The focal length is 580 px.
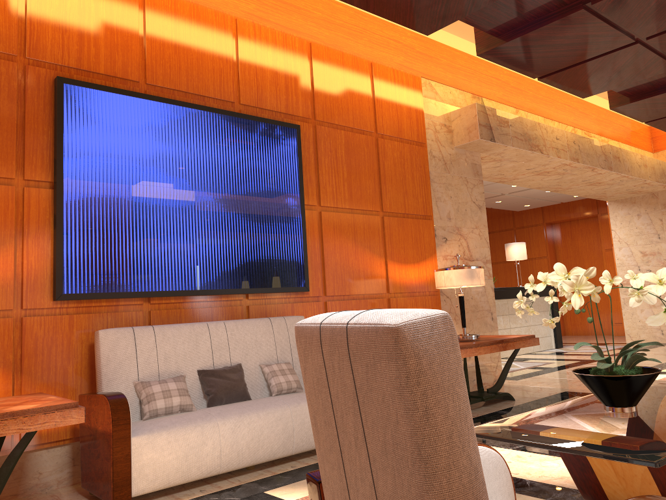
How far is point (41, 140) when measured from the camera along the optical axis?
368 centimetres

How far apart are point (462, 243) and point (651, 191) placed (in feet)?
19.6

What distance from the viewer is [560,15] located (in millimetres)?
4894

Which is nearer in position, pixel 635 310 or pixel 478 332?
pixel 478 332

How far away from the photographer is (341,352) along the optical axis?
3.73 feet

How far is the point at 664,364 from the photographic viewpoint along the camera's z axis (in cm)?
737

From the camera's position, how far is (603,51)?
5598 millimetres

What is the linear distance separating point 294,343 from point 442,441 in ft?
11.6

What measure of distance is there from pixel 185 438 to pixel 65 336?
1.04 m

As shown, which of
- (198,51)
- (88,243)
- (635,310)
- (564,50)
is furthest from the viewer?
(635,310)

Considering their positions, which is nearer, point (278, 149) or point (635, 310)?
point (278, 149)

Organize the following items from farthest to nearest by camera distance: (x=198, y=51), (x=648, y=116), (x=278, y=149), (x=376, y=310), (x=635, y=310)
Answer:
(x=635, y=310) > (x=648, y=116) > (x=278, y=149) > (x=198, y=51) > (x=376, y=310)

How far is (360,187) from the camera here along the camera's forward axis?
217 inches

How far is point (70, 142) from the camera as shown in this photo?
375 centimetres

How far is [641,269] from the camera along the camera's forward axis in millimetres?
10859

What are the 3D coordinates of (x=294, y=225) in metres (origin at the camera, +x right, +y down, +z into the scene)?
(-0.33, -0.01, 4.86)

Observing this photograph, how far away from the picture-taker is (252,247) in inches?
179

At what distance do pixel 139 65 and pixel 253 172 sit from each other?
1.16m

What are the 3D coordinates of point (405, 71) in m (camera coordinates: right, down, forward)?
(0.79, -1.69, 6.26)

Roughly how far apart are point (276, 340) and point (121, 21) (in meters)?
2.58

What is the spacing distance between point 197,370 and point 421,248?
2.92 meters

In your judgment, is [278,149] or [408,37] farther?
[408,37]

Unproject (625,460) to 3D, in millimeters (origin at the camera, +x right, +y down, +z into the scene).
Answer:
(851, 679, 1677)
